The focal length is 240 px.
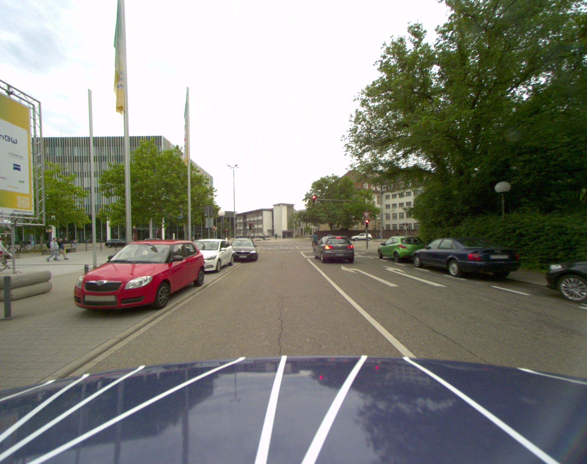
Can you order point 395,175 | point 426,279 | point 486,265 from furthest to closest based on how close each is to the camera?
point 395,175 → point 426,279 → point 486,265

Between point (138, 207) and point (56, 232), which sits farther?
point (56, 232)

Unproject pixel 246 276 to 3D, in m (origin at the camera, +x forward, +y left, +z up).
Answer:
(10.17, 2.09, -1.92)

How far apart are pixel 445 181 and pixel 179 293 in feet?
58.2

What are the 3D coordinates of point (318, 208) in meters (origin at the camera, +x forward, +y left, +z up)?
(56.76, -5.71, 5.66)

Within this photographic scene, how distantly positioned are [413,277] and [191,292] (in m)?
8.11

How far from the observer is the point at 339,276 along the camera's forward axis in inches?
367

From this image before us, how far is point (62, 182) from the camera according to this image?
85.5 ft

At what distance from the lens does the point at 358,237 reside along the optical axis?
5062cm

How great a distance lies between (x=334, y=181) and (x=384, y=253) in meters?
45.8

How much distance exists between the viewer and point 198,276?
730 cm

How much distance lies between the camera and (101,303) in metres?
4.17

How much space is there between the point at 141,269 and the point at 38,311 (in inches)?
106

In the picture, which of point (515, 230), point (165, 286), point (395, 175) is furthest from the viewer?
point (395, 175)

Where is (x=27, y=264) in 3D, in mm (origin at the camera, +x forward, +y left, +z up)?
(16175, 19090, -2307)

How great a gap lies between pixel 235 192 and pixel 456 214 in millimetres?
36366

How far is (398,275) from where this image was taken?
975 centimetres

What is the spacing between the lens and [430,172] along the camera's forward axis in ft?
56.7

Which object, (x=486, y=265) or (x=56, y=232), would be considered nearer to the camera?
(x=486, y=265)

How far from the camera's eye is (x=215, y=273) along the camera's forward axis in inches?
397

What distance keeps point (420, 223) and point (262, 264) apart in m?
12.7

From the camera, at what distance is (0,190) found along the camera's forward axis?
5610mm

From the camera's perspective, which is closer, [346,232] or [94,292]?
[94,292]
